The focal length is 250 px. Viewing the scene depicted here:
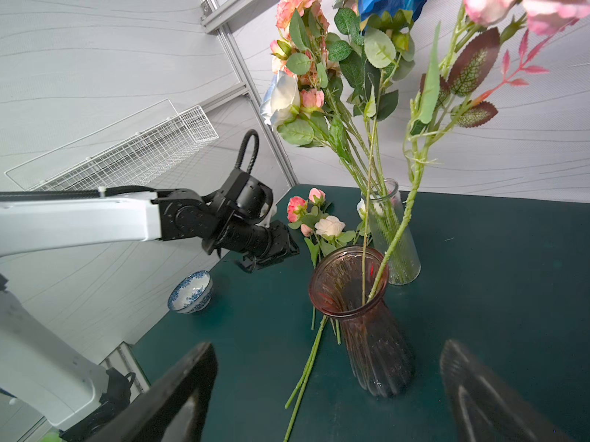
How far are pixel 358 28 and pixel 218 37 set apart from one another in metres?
0.707

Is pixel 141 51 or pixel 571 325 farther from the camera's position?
pixel 141 51

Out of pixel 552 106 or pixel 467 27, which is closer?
pixel 467 27

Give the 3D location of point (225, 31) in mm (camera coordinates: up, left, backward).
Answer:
(583, 226, -839)

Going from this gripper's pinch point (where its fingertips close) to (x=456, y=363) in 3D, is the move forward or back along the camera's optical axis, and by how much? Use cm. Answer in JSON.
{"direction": "back", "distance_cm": 2.0}

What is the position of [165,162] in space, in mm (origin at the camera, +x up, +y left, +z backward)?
(157, 364, -756)

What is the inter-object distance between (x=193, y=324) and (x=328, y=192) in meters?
0.570

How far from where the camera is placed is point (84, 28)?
0.666 meters

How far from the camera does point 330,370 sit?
1.438 feet

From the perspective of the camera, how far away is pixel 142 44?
29.17 inches

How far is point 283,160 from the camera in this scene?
1035 mm

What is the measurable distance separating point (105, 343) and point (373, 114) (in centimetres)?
85.8

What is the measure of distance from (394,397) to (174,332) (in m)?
0.558

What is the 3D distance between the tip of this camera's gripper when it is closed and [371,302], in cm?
17.7

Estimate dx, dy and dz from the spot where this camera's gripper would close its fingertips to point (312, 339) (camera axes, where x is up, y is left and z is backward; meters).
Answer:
(-0.171, -0.026, -0.401)

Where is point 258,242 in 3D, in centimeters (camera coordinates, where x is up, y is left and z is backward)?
(-3.5, 6.2, -45.6)

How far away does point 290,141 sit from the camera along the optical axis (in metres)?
0.396

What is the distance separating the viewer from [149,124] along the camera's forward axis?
30.32 inches

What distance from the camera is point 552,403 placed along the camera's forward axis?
28.2 cm

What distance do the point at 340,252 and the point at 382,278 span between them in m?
0.069

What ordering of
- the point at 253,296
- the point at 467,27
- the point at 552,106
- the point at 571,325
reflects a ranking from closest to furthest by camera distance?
the point at 467,27 → the point at 571,325 → the point at 552,106 → the point at 253,296

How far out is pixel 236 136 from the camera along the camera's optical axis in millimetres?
917

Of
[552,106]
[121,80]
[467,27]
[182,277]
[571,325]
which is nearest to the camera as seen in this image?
[467,27]

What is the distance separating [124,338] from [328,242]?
62.1 centimetres

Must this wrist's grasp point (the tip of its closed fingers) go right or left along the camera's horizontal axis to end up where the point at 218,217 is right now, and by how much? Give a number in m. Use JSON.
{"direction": "left", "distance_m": 0.127}

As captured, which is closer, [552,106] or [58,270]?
[552,106]

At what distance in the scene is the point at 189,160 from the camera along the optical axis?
0.823 m
